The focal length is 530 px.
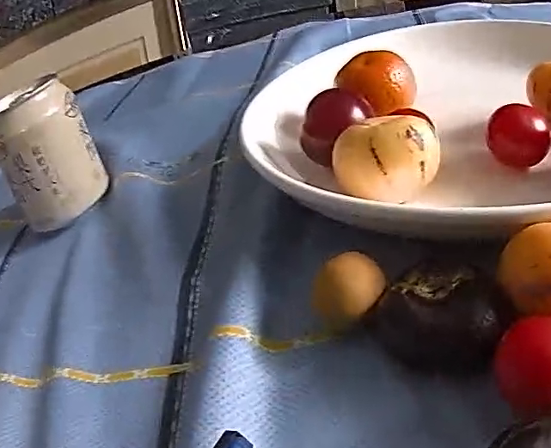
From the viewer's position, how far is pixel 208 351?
19.3 cm

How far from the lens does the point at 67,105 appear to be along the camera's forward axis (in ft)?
1.041

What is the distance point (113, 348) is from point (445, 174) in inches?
6.88

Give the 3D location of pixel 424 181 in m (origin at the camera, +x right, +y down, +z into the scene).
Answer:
(0.062, -0.018, 0.216)

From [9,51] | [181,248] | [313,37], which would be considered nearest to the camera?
[181,248]

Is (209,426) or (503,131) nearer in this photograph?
(209,426)

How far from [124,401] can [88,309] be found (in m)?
0.070

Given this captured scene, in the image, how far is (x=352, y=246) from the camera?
229 millimetres

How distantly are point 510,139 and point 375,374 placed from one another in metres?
0.127

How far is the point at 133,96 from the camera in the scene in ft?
1.816

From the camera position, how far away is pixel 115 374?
0.689 feet

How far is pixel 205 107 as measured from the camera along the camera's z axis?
442mm

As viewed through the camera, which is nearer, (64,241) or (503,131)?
(503,131)

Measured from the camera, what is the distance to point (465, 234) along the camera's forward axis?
0.599 feet

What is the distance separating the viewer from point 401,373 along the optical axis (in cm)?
16.8

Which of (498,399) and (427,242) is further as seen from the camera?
(427,242)

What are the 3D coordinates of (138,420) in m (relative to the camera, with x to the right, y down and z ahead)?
(-0.055, 0.070, 0.186)

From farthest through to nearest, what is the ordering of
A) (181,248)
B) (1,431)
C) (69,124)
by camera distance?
(69,124) → (181,248) → (1,431)

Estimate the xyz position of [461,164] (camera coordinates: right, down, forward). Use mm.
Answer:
(91, -31, 251)

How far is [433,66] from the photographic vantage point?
35.3 centimetres

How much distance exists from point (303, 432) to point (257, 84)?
1.144 feet

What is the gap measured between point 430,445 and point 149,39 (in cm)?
131.0

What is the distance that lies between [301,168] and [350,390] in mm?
129
